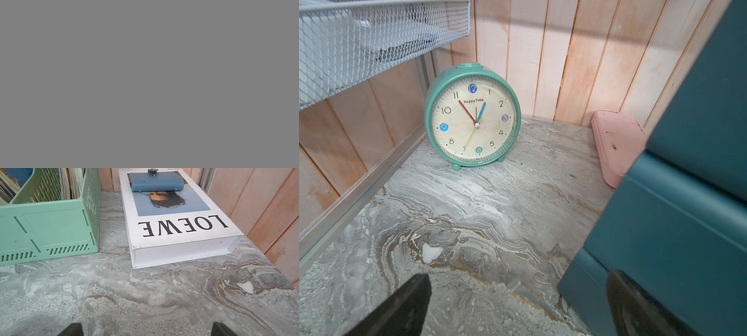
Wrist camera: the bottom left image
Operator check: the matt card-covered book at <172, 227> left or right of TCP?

The matt card-covered book at <172, 227>? right.

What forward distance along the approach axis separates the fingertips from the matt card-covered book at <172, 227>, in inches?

That'd be 6.0 in.

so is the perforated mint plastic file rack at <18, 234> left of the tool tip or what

yes

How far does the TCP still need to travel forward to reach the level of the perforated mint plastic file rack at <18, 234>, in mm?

Approx. 114 mm.

